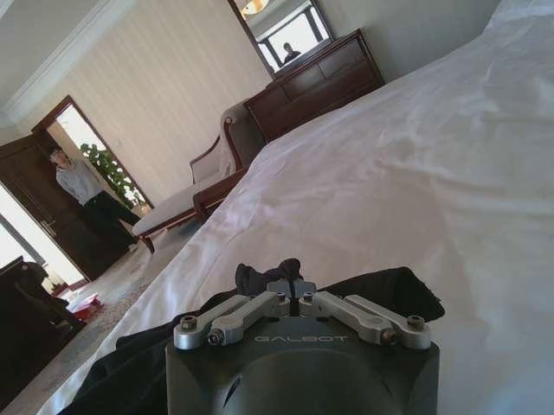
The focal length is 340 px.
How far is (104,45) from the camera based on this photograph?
3723mm

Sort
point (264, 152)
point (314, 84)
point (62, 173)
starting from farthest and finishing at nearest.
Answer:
1. point (62, 173)
2. point (314, 84)
3. point (264, 152)

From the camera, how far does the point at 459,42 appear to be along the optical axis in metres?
2.85

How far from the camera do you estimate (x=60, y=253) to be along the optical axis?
4415 mm

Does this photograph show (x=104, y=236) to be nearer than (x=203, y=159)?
No

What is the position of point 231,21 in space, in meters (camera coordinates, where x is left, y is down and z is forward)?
(0.403, -1.828, 3.262)

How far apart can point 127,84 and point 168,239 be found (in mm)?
1874

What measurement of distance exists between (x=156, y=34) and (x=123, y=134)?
1.31 m

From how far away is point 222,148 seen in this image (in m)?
3.52

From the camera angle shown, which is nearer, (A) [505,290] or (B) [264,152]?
(A) [505,290]

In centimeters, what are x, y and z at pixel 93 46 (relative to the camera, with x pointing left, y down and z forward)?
(200.6, -183.1, 375.9)

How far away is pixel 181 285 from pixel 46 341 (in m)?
2.86

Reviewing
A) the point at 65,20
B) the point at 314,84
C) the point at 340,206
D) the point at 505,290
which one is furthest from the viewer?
the point at 65,20

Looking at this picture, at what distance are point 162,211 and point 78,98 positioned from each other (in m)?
1.85

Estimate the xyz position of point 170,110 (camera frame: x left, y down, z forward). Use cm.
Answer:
(118.4, -114.4, 388.4)

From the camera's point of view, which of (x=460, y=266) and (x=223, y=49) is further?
(x=223, y=49)

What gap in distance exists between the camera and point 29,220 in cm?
425.6

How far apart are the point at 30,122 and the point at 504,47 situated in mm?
5364

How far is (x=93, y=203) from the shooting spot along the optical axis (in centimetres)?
454.0

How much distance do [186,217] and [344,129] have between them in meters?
2.90

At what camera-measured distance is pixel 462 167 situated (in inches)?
19.13

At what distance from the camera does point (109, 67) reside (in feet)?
12.57

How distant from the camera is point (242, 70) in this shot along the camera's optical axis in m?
3.46
